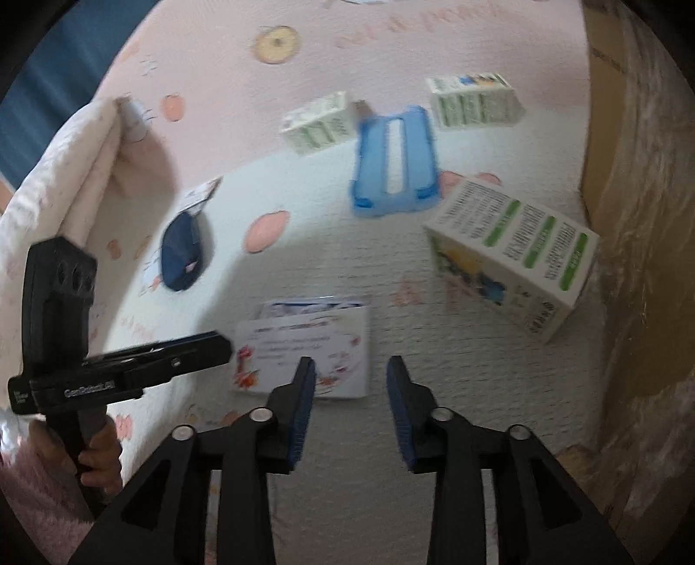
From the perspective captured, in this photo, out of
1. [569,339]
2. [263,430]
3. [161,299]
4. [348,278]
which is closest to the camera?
[263,430]

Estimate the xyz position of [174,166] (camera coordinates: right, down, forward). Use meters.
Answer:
(-0.342, -0.248, 0.402)

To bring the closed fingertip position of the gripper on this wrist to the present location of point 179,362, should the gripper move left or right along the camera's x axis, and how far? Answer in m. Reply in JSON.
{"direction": "left", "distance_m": 0.095}

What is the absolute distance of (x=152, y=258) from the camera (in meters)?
0.36

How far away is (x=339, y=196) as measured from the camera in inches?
9.06

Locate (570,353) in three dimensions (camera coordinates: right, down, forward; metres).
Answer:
(0.116, 0.031, 0.101)

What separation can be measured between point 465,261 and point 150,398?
0.32m

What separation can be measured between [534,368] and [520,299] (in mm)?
39

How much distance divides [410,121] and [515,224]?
0.696ft

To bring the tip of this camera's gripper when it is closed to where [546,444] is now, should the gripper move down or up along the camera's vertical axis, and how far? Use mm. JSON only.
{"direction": "down", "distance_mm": 36}

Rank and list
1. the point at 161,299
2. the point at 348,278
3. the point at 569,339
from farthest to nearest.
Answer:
1. the point at 161,299
2. the point at 348,278
3. the point at 569,339

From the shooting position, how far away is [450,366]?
0.423 ft

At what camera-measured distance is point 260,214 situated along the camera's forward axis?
270mm

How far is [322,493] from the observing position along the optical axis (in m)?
0.12

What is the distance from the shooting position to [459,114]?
0.654 ft

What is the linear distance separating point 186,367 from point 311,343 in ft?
0.26

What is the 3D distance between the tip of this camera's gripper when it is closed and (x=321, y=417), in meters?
0.04

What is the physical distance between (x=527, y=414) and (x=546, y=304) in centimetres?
5.5

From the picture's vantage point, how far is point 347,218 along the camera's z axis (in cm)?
21.3

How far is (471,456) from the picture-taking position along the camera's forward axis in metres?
0.06

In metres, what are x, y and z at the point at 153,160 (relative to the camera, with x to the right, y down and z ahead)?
(-0.411, -0.280, 0.402)

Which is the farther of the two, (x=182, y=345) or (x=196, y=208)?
(x=196, y=208)

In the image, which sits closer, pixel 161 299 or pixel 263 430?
pixel 263 430

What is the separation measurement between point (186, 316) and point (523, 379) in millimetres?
291

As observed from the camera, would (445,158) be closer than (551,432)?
No

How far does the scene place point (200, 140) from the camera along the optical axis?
13.84 inches

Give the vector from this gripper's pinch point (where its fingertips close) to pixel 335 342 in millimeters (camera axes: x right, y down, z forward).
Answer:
(-9, -6, 33)
